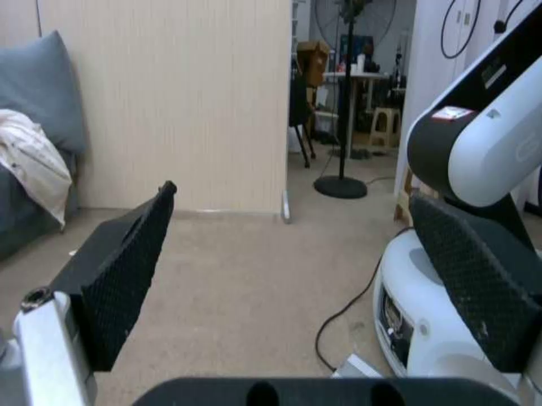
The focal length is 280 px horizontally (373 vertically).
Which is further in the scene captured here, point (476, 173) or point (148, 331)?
point (148, 331)

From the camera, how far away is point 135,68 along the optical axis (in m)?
1.44

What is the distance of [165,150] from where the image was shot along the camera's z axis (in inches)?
60.33

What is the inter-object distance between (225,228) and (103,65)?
899 millimetres

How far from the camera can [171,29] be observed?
55.35 inches

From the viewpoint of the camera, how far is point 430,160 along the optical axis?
56.5 cm

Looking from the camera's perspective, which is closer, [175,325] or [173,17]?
[175,325]

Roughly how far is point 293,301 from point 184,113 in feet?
3.24

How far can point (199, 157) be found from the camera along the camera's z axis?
154.8 cm

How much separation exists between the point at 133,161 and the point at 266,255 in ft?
2.90

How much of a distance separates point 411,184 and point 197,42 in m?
1.28

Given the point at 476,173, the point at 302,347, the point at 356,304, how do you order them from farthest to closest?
the point at 356,304 → the point at 302,347 → the point at 476,173

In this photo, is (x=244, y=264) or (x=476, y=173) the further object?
(x=244, y=264)

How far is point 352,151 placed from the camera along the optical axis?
10.443 ft

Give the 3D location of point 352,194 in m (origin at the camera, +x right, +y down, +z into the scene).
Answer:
(0.564, -0.037, 1.913)

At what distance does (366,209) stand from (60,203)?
1652 millimetres

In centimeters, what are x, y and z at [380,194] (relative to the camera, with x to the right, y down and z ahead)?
(80.1, -3.8, 201.4)

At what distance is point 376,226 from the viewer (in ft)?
4.96

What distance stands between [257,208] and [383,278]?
3.163 feet

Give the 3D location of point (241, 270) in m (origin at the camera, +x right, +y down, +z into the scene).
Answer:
(-0.114, 0.205, 1.099)

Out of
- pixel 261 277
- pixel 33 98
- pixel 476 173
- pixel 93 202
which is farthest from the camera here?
pixel 93 202

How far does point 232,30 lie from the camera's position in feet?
4.65

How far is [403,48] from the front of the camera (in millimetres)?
5175
